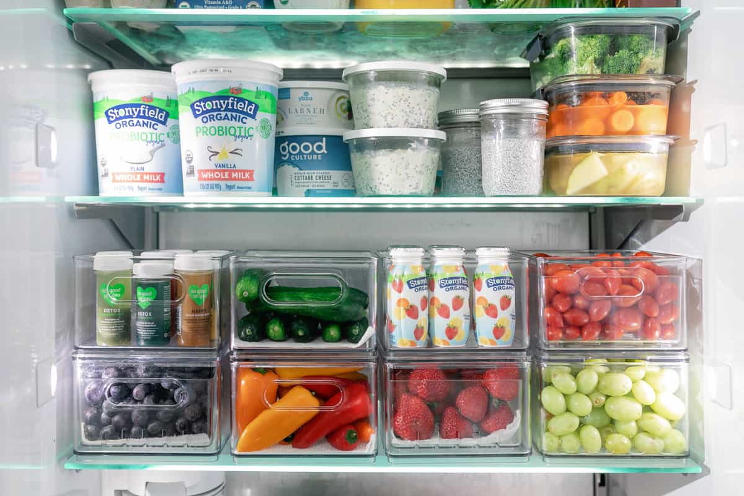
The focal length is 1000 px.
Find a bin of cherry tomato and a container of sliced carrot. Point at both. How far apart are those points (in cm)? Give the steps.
Bin of cherry tomato: at (610, 301), depth ≈ 106.8 cm
Container of sliced carrot: at (609, 104), depth ≈ 107.3 cm
Offset in the image plane ≈ 21.0 cm
Depth offset = 107.3 − 106.8 = 0.5 cm
Straight-line distance = √(offset in the image plane² + depth offset²) = √(21.0² + 0.5²) = 21.0 cm
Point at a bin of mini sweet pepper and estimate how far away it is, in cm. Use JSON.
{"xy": [302, 406], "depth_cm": 107.5}
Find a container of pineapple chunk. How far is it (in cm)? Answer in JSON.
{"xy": [607, 165], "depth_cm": 107.2}
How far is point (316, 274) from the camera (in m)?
1.089
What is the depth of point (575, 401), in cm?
106.7
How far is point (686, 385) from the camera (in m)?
1.073
